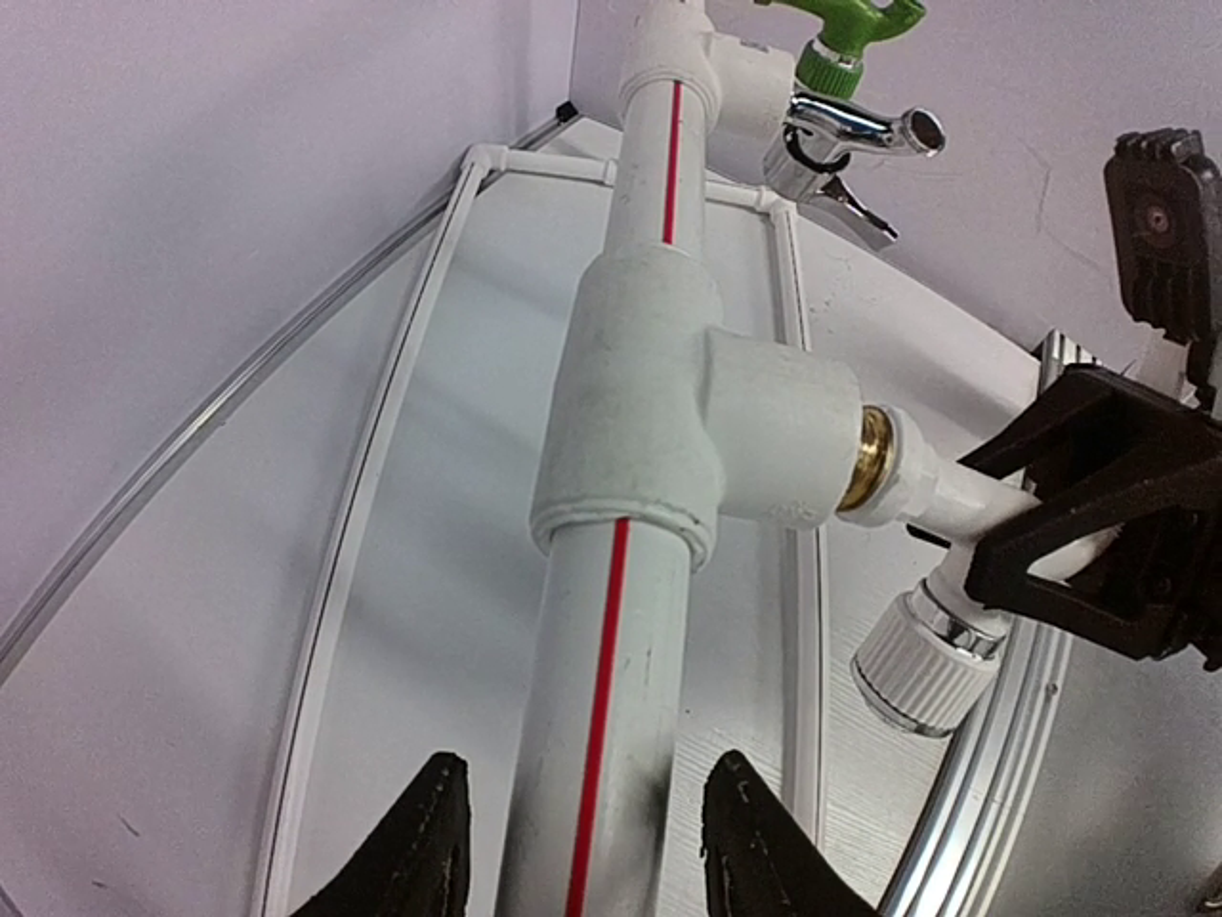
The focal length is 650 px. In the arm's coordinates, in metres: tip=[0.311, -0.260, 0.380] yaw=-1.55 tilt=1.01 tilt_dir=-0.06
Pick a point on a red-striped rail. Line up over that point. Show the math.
Red-striped rail: at (604, 688)
Spot straight below the gripper: (596, 776)
Offset right in the image ~ 0.000 m
Offset up in the image ~ 0.013 m
Image right, in the arm's axes = (cos(yaw), sin(yaw)) = (cos(-1.55), sin(-1.55)) = (0.021, -1.000)
Image up, in the arm's axes = (-sin(yaw), cos(yaw)) = (1.000, 0.021)
Move = offset right * image right + offset up * image up = 0.000 * (0.021, -1.000) + 0.013 * (1.000, 0.021) = (0.013, 0.000) m
New position = tip + move = (0.311, -0.260) + (0.013, 0.000) = (0.324, -0.260) m
Distance to move = sqrt(0.013**2 + 0.000**2) = 0.013 m
Already lined up (within 0.02 m)? 0.013 < 0.02, so yes
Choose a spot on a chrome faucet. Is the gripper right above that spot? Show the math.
Chrome faucet: at (860, 130)
Spot straight below the gripper: (596, 776)
Offset right in the image ~ 0.099 m
Offset up in the image ~ 0.208 m
Image right, in the arm's axes = (cos(yaw), sin(yaw)) = (cos(-1.55), sin(-1.55)) = (0.021, -1.000)
Image up, in the arm's axes = (-sin(yaw), cos(yaw)) = (1.000, 0.021)
Move = offset right * image right + offset up * image up = 0.099 * (0.021, -1.000) + 0.208 * (1.000, 0.021) = (0.210, -0.095) m
New position = tip + move = (0.311, -0.260) + (0.210, -0.095) = (0.521, -0.355) m
Distance to move = sqrt(0.210**2 + (-0.095)**2) = 0.230 m
Lined up (within 0.02 m)? 0.230 >= 0.02, so no
